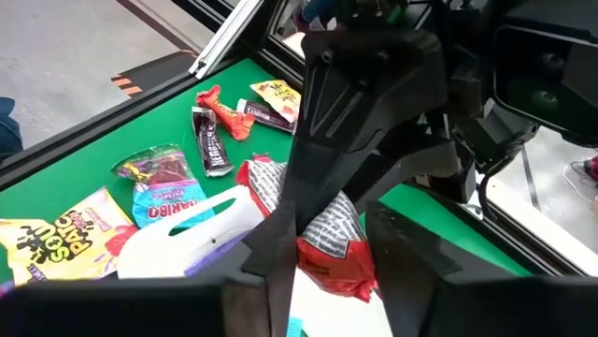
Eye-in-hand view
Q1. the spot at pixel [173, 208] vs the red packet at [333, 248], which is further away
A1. The spot at pixel [173, 208]

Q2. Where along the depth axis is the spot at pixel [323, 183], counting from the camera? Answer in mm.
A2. 109 mm

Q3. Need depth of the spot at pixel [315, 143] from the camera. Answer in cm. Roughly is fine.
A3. 12 cm

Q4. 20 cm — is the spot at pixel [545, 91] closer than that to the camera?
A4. Yes

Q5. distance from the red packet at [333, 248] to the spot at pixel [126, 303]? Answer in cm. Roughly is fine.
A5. 7 cm

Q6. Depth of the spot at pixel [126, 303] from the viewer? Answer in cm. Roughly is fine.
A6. 3 cm

